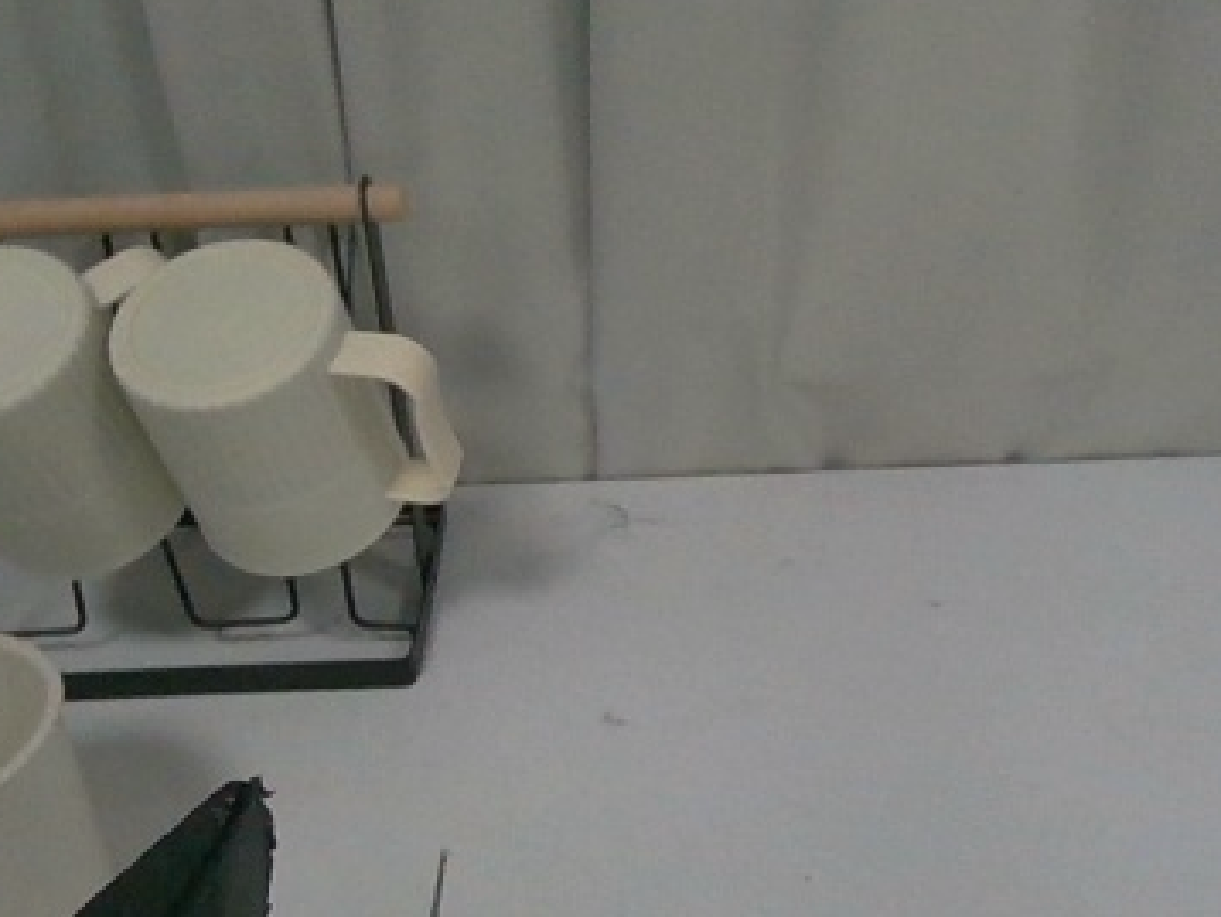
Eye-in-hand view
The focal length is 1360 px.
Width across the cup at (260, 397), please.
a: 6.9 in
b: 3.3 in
b

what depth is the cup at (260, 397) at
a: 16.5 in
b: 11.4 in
a

